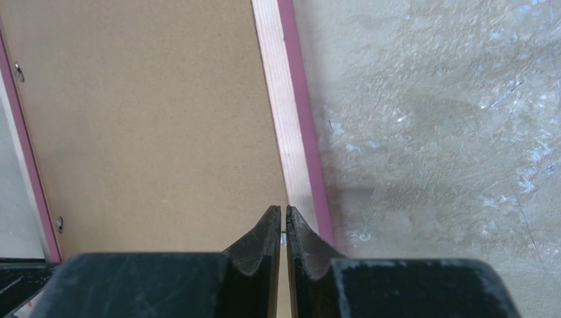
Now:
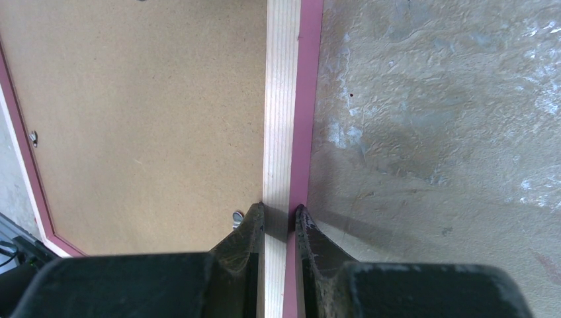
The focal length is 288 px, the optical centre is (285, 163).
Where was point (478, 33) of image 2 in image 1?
[372, 142]
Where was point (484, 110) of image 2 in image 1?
[386, 188]
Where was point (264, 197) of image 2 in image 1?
hidden
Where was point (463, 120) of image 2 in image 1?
[375, 195]
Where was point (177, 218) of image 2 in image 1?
hidden
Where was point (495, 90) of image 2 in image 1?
[389, 175]
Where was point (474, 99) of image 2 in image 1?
[378, 181]
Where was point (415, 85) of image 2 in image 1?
[342, 173]
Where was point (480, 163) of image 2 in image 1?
[391, 223]
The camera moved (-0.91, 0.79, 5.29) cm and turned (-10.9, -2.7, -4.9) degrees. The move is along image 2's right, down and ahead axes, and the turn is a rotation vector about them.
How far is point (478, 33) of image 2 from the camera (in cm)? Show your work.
Same point in image 1: (372, 142)
Lens distortion: small
With the camera's turn undone = (372, 142) rotated by (10.9, 2.7, 4.9) degrees = (394, 93)
Parallax in x = 394 - 478 = -84 px
Pixels from centre = 394 - 285 = 109 px
Depth = (focal length * move right - pixels from centre * move ahead) / parallax = (288 * (-0.91) - 109 * 5.29) / (-84) = (-262.08 - 576.61) / (-84) = -838.69 / (-84) = 10.0 cm
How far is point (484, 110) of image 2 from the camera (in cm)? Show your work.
Same point in image 1: (386, 188)
Lens distortion: small
With the camera's turn undone = (386, 188) rotated by (10.9, 2.7, 4.9) degrees = (401, 142)
Parallax in x = 401 - 484 = -83 px
Pixels from centre = 401 - 285 = 116 px
Depth = (focal length * move right - pixels from centre * move ahead) / parallax = (288 * (-0.91) - 116 * 5.29) / (-83) = (-262.08 - 613.64) / (-83) = -875.72 / (-83) = 10.6 cm
